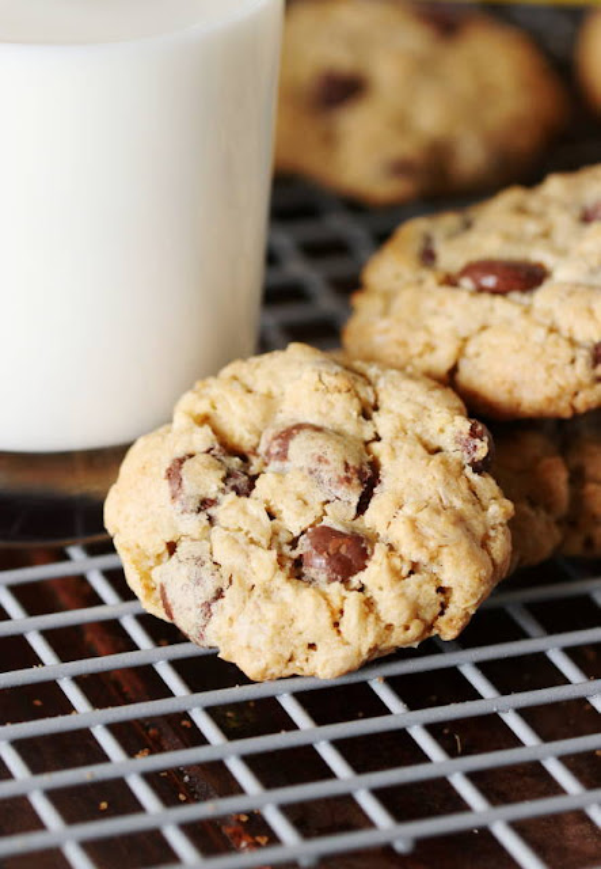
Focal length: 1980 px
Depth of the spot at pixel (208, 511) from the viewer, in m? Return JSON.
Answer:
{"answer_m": 0.323}
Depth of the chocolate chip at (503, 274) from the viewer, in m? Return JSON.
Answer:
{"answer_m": 0.358}
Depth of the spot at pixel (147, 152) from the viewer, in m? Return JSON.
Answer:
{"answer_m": 0.325}
